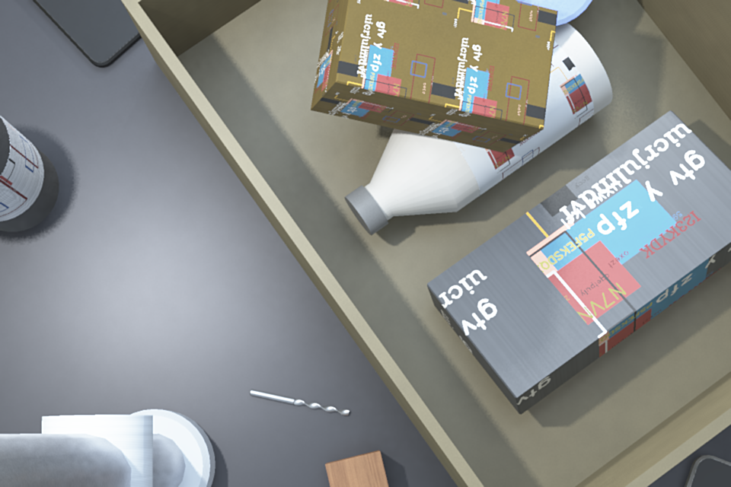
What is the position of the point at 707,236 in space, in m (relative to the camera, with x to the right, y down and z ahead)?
(0.210, -0.004, 0.745)

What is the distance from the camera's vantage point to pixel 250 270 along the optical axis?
805mm

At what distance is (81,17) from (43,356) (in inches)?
9.06

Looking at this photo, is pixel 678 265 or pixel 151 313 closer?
pixel 678 265

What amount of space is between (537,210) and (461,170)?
61 millimetres

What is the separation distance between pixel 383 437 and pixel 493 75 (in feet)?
0.824

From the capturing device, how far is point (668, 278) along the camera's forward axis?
0.738 meters

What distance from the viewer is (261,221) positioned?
0.810 metres

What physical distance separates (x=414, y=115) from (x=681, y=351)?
249mm

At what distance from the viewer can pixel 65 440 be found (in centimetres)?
50.1

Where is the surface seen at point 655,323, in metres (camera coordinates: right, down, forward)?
(0.191, 0.053, 0.798)

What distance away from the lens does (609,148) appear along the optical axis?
32.12 inches

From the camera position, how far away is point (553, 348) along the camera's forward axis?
2.408 feet

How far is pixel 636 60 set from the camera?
0.825 meters

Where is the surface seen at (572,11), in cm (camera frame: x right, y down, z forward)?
(13.0, -14.6, 76.2)

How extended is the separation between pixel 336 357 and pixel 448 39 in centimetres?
23.1

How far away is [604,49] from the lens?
2.711 ft

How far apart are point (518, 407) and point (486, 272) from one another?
8.6cm

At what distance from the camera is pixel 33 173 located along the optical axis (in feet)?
2.458
